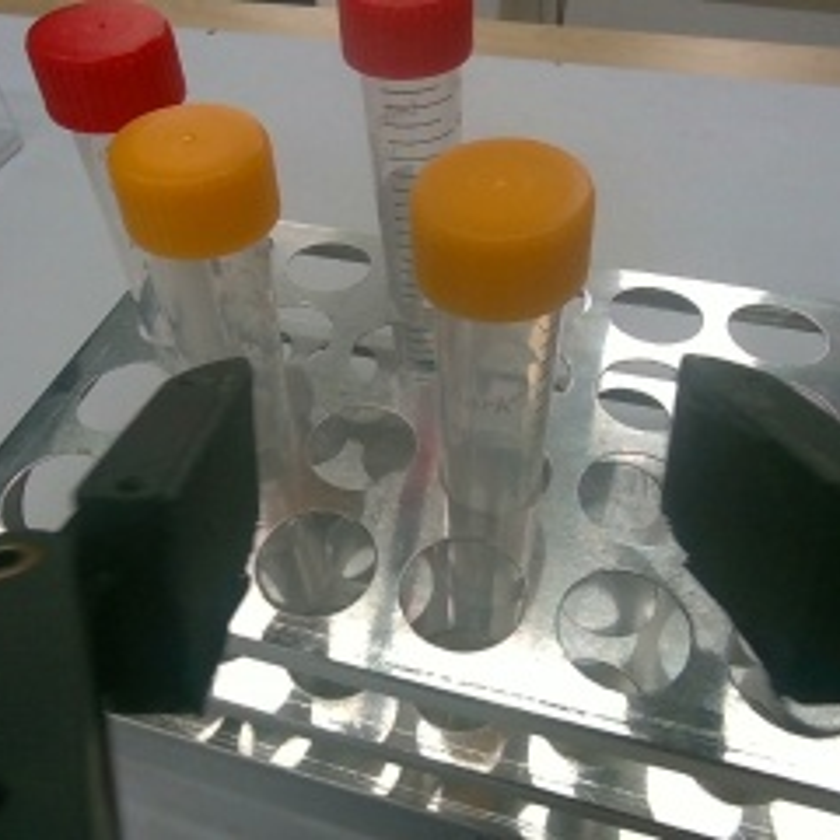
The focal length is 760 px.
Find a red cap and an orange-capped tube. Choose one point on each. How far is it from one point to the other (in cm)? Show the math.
Red cap: pixel (103, 47), depth ≈ 10.6 cm
Orange-capped tube: pixel (505, 190), depth ≈ 8.3 cm
Gap across the image ≈ 6.0 cm
Depth gap = 10.6 − 8.3 = 2.3 cm
Distance = √(gap across the image² + depth gap²) = √(6.0² + 2.3²) = 6.4 cm
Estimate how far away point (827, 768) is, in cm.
9.2
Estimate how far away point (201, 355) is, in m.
0.097
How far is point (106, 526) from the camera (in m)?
0.072
